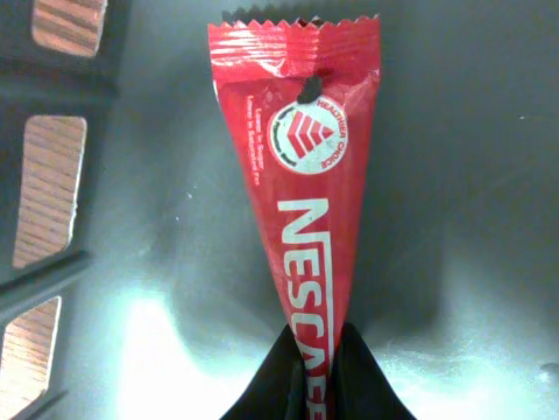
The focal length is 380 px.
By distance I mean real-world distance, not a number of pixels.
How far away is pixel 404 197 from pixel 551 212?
0.116 feet

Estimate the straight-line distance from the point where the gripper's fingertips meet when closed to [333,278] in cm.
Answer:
2.8

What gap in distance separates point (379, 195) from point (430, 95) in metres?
0.026

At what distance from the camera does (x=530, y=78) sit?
79 mm

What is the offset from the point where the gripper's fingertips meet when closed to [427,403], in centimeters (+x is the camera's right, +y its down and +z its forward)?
(3.3, 1.9, 0.5)

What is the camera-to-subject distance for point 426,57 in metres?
0.081

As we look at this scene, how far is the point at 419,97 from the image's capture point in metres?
0.083

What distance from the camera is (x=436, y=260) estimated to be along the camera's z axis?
3.58 inches

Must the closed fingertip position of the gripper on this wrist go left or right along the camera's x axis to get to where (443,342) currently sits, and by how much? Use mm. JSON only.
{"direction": "right", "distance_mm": 35}

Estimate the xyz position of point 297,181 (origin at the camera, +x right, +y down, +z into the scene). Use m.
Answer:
(0.004, -0.006, 0.074)

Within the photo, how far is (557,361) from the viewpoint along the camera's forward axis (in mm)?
92

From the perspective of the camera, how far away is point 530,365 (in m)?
0.094

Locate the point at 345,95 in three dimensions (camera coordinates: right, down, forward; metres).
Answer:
(0.013, -0.022, 0.073)

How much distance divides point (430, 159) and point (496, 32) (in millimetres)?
30

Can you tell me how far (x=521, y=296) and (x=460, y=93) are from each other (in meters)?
0.053

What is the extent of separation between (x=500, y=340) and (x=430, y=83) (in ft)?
0.222

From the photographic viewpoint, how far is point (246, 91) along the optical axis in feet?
0.245

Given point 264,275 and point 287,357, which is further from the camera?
point 264,275

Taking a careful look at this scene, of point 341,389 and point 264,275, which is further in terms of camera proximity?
point 264,275

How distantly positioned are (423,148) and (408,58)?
0.80 inches

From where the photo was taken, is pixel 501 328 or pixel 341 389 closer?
pixel 341 389

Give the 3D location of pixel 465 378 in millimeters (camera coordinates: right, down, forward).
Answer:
(50, 45, 97)

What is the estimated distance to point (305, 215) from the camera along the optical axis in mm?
74

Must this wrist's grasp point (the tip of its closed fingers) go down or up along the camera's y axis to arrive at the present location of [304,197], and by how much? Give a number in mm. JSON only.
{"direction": "up", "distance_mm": 36}

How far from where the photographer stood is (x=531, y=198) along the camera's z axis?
0.084 m
